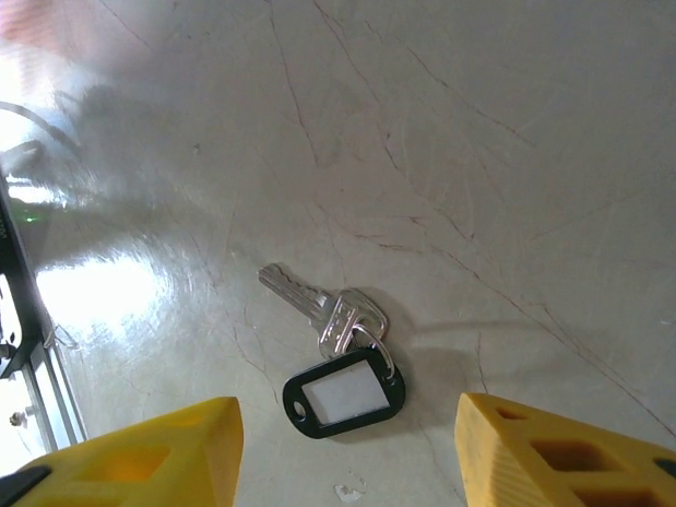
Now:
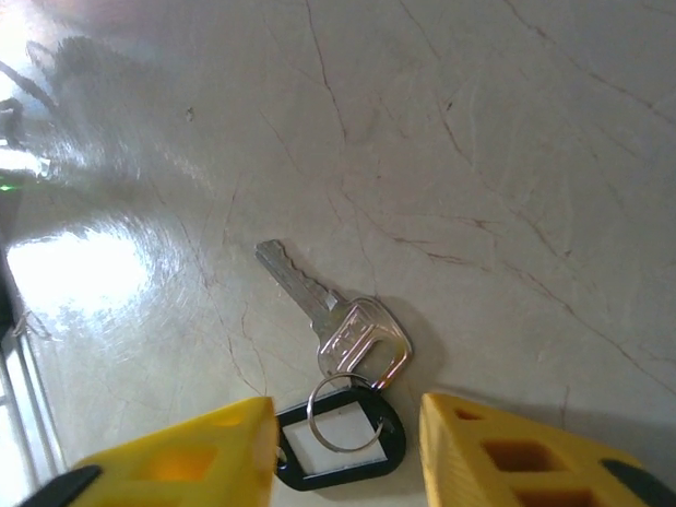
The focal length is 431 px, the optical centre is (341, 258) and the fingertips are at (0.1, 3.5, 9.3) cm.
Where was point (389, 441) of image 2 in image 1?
[391, 391]
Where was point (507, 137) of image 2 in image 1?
[427, 156]
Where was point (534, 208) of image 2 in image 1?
[448, 205]
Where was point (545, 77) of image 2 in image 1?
[449, 113]
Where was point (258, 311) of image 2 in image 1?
[256, 302]
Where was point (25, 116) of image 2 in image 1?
[49, 155]
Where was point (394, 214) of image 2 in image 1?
[354, 217]
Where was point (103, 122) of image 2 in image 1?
[122, 158]
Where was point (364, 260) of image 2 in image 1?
[335, 253]
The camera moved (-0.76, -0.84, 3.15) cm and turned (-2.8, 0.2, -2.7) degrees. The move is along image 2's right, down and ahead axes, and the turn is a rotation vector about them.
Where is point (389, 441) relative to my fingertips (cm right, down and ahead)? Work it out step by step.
Same point in image 1: (391, 391)
Lens distortion: small
Without the rotation = (391, 391) rotated by (2.8, -0.2, 2.7) degrees = (383, 370)
Disparity in y = 370 − 441 = -71 px
Pixels from centre = 370 − 258 = 112 px
Depth = (focal length × move down − pixels from centre × move ahead) / disparity = (431 × (-0.84) − 112 × 3.15) / (-71) = (-362.04 − 352.8) / (-71) = -714.84 / (-71) = 10.1 cm
Right of the camera = (x − centre x) × depth / focal length = (389 − 341) × 10.1 / 431 = 1.1 cm
Down from the camera = (y − centre y) × depth / focal length = (441 − 258) × 10.1 / 431 = 4.3 cm
Offset = (right, down, depth) − fingertips = (1.1, 4.3, 10.1) − (0.1, 3.5, 9.3) = (1.0, 0.8, 0.8) cm
Between the fingers? maybe
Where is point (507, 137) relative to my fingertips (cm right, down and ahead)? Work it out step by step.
Same point in image 1: (427, 156)
Lens distortion: small
Without the rotation = (427, 156) rotated by (2.8, -0.2, 2.7) degrees = (432, 138)
Disparity in x = 432 − 507 = -75 px
Pixels from centre = 432 − 341 = 91 px
Depth = (focal length × move right − pixels from centre × move ahead) / disparity = (431 × (-0.76) − 91 × 3.15) / (-75) = (-327.56 − 286.65) / (-75) = -614.21 / (-75) = 8.2 cm
Right of the camera = (x − centre x) × depth / focal length = (507 − 341) × 8.2 / 431 = 3.2 cm
Down from the camera = (y − centre y) × depth / focal length = (137 − 258) × 8.2 / 431 = -2.3 cm
Offset = (right, down, depth) − fingertips = (3.2, -2.3, 8.2) − (0.1, 3.5, 9.3) = (3.1, -5.8, -1.1) cm
Between the fingers? no
